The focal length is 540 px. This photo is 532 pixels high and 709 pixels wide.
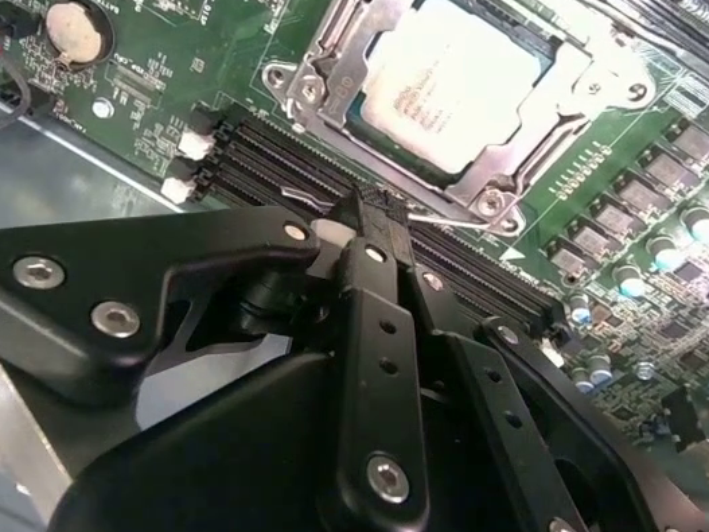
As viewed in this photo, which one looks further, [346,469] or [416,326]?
[416,326]

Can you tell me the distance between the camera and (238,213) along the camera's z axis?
105 millimetres

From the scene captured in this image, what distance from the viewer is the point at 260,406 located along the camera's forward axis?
7.4 centimetres

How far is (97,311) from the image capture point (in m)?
0.068

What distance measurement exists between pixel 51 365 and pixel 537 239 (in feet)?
0.532

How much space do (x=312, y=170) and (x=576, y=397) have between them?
11.6 cm

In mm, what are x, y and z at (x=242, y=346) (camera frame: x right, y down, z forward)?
(-23, 16, 109)

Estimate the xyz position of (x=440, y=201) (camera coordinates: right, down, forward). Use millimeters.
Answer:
(30, -23, 186)

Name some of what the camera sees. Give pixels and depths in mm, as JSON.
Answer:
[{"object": "green board", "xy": [242, 8], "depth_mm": 162}, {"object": "socket", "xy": [494, 204], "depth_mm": 179}]

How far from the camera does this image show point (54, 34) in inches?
6.76

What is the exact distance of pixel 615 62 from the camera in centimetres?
15.1

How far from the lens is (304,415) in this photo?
76mm

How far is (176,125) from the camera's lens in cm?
19.0

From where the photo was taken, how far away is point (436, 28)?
0.148 metres

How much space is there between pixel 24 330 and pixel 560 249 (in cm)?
16.2

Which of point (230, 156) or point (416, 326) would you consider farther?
point (230, 156)

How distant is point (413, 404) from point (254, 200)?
13.7 cm

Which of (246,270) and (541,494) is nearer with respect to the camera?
(541,494)
